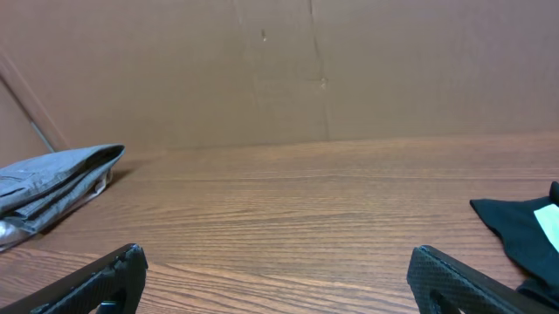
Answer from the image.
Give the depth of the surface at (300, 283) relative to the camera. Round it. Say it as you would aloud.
thirty-one centimetres
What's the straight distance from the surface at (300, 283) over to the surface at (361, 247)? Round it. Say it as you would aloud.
nine centimetres
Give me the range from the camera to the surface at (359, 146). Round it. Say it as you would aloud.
fifty-eight centimetres
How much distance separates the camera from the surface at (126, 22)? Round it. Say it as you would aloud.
sixty-two centimetres
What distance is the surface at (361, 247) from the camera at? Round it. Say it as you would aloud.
thirty-four centimetres
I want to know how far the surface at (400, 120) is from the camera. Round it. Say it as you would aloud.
fifty-seven centimetres
